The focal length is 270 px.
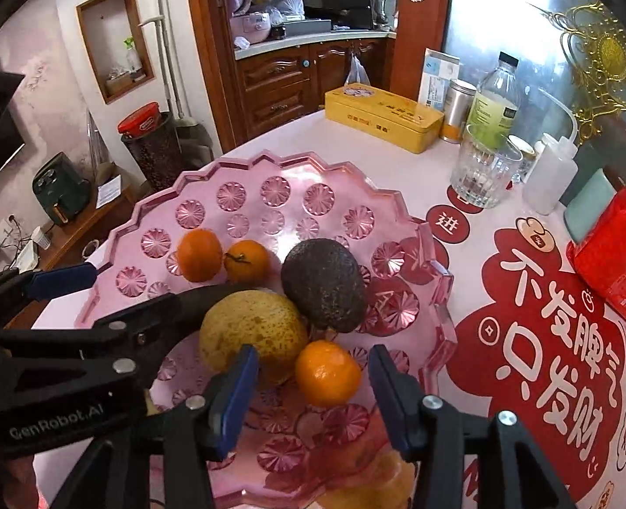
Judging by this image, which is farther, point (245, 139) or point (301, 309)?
point (245, 139)

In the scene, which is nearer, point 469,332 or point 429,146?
point 469,332

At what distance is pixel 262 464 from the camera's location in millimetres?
112

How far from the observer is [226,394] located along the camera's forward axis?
0.079 metres

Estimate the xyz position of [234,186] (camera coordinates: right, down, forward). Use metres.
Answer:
(-0.075, -0.066, 0.245)

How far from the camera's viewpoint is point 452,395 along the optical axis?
0.572ft

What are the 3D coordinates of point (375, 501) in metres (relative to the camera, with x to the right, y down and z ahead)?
(0.034, 0.129, 0.093)

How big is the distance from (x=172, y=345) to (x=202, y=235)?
0.298ft

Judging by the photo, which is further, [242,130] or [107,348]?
[242,130]

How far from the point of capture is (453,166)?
1.153 feet

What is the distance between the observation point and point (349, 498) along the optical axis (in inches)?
3.78

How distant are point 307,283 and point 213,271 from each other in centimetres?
8.5

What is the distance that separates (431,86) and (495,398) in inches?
19.12

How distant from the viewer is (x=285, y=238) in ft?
0.814

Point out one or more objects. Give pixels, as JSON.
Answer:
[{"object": "air fryer", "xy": [60, 187]}]

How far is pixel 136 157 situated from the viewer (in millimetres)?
965

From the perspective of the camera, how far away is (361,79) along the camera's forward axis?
1437mm
